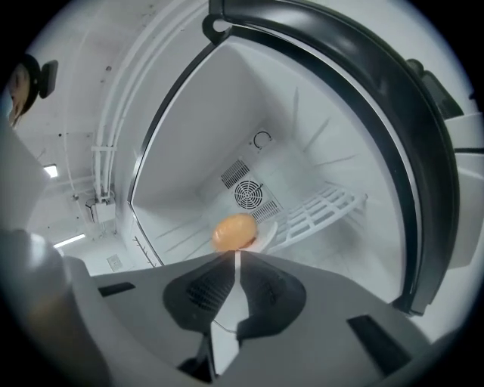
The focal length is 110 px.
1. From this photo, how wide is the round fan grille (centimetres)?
I'd say 7.9 cm.
